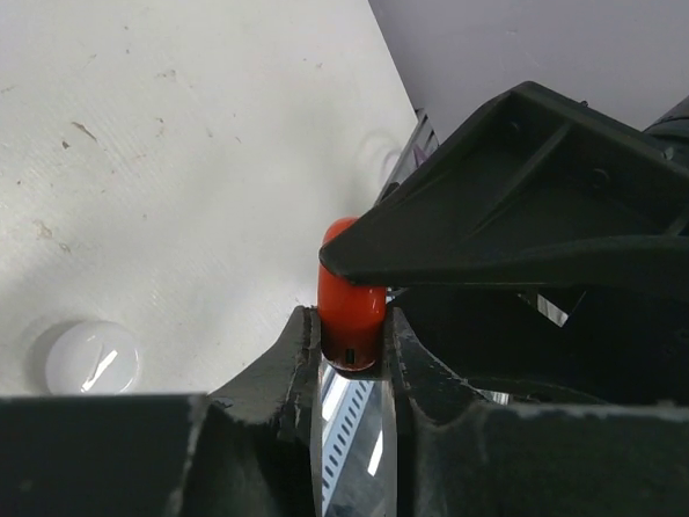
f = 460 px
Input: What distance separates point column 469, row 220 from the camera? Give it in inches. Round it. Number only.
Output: 5
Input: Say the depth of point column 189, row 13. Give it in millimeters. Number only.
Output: 356
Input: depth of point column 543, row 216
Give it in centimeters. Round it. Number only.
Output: 13
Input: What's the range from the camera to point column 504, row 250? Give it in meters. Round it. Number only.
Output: 0.12
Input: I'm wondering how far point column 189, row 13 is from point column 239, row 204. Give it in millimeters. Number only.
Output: 153
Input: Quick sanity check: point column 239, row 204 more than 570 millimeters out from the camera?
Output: no
